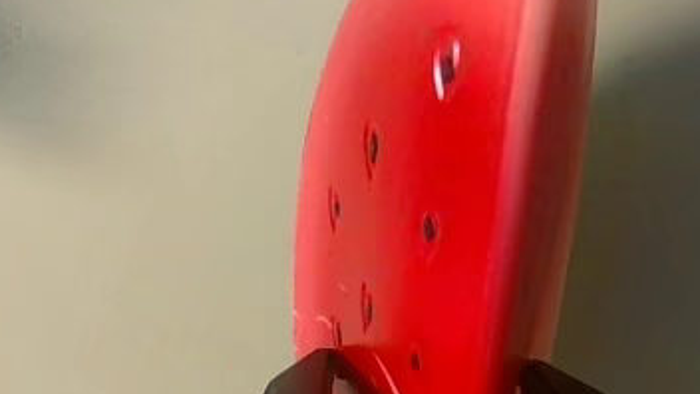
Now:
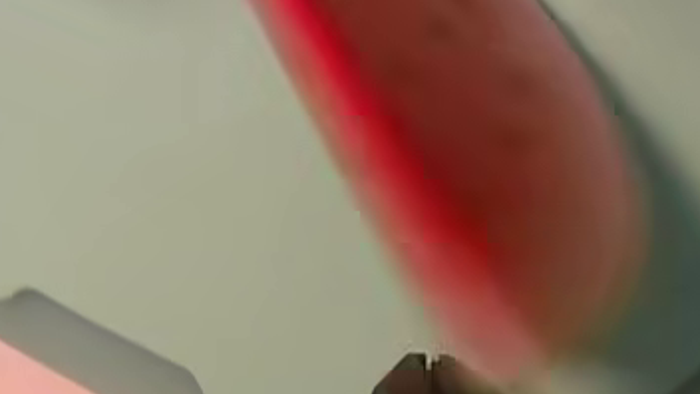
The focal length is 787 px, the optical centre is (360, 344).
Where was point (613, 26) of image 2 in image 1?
hidden
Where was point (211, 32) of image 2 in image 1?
[169, 188]
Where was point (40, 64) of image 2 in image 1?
[26, 246]
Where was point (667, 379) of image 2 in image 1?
out of view
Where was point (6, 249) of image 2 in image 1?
out of view
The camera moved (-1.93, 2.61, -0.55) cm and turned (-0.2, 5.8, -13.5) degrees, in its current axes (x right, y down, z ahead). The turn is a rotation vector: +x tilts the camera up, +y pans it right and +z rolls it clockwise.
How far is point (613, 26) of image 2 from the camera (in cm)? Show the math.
Same point in image 1: hidden, so can't triangulate
Depth: about 15.2 cm
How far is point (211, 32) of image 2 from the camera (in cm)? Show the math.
Same point in image 1: (169, 188)
Lens distortion: small
With the camera's turn undone = (169, 188) rotated by (0.2, -5.8, 13.5) degrees = (127, 130)
Shift in y = 130 - 32 = 98 px
Pixels from centre = 130 - 344 = -214 px
Depth = (focal length * move down - pixels from centre * move ahead) / shift = (787 * 2.61 - (-214) * (-0.55)) / 98 = (2054.07 - 117.7) / 98 = 1936.37 / 98 = 19.8 cm
